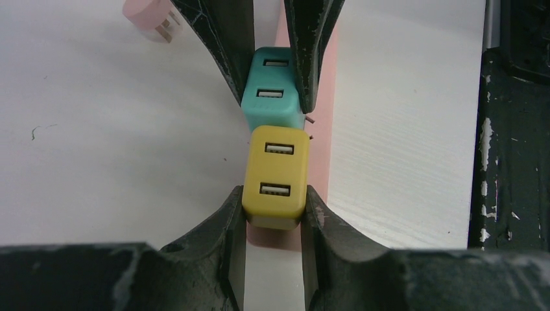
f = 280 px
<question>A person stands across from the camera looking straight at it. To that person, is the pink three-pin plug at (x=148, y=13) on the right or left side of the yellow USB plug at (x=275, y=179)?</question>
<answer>right</answer>
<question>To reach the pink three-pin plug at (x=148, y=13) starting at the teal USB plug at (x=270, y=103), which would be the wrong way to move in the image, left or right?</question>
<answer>right</answer>
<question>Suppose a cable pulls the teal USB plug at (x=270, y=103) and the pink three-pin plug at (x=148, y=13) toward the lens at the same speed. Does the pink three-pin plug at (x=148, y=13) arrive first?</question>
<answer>no</answer>
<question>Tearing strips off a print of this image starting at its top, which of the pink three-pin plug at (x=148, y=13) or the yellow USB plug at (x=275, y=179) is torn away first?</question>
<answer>the pink three-pin plug</answer>
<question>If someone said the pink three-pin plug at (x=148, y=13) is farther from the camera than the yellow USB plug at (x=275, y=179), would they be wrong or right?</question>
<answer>right</answer>
